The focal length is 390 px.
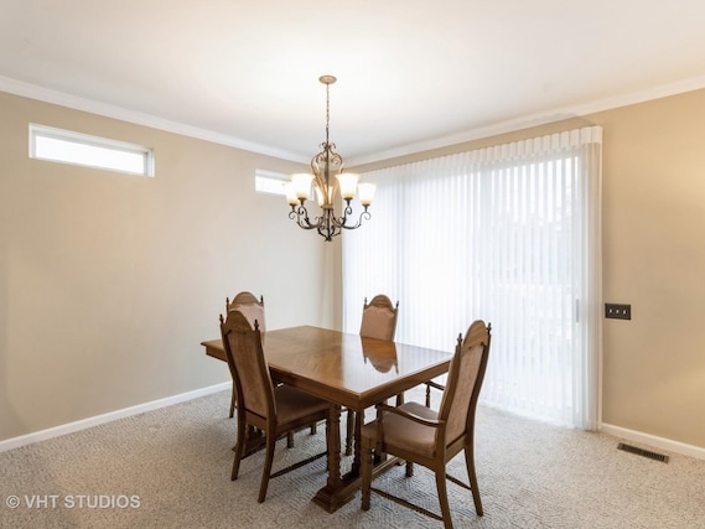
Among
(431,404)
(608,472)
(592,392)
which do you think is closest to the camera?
(608,472)

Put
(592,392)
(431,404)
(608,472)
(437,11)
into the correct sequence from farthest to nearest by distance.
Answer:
(431,404) → (592,392) → (608,472) → (437,11)

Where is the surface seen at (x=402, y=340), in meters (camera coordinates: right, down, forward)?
(0.58, 0.88, 4.47)

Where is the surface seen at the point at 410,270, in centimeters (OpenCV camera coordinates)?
(67, 7, 440)

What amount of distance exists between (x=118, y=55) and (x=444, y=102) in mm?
2397

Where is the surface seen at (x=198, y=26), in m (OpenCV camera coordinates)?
(-0.87, -1.35, 2.21)

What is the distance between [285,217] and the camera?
4.79 meters

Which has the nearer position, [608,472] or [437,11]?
[437,11]

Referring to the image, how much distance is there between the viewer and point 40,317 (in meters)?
3.09

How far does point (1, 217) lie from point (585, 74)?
173 inches

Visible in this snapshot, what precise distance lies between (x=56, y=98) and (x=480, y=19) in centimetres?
322

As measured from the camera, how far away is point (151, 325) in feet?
12.2

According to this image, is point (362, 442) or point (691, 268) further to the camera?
point (691, 268)

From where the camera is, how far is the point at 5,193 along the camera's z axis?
2.94 metres

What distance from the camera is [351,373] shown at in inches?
91.1

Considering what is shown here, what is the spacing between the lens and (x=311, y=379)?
220cm

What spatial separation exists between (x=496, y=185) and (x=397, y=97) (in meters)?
1.31

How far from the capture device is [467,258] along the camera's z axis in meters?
3.91

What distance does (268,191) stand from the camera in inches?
186

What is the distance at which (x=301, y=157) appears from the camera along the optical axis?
4949 mm

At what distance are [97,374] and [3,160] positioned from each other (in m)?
1.83

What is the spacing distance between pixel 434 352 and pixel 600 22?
2258mm

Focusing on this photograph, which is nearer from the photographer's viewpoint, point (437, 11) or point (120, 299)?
point (437, 11)
